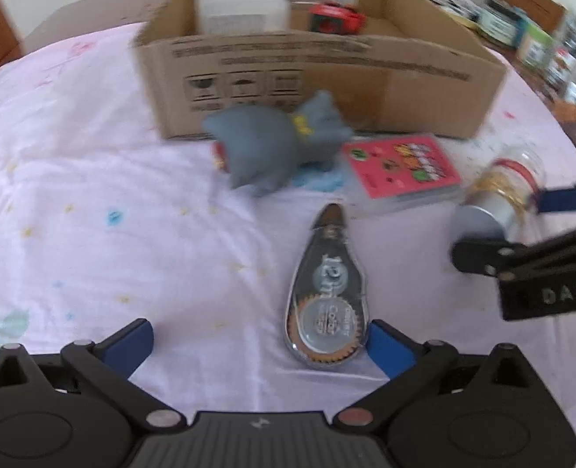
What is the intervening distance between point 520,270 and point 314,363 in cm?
10.1

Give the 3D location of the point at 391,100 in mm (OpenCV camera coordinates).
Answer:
(70, -89, 197)

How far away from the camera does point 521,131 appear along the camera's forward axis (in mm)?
264

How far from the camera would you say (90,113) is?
8.78 inches

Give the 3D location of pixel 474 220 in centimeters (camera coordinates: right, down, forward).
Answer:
(10.0, -0.8, 15.4)

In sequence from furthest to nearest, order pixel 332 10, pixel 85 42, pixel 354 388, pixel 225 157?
1. pixel 85 42
2. pixel 332 10
3. pixel 225 157
4. pixel 354 388

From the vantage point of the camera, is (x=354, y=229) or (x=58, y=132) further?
(x=58, y=132)

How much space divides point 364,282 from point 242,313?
6.1 centimetres

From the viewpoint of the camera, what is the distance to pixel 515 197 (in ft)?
0.50

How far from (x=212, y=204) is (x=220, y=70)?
0.259ft

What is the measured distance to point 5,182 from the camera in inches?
7.04

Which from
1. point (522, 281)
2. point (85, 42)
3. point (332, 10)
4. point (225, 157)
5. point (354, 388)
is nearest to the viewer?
point (522, 281)

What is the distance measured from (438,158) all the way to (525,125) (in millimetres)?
182

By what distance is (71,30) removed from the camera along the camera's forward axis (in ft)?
1.14

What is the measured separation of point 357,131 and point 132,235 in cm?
16.4

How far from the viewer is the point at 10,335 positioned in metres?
0.13

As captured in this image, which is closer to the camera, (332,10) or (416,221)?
(416,221)

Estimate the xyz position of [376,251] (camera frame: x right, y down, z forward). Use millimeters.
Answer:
(49, 9, 175)

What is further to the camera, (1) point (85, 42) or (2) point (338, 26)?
(1) point (85, 42)

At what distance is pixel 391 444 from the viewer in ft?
0.16

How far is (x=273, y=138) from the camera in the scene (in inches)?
6.44

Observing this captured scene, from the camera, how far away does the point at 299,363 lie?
0.463 ft

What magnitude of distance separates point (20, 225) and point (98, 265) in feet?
0.25
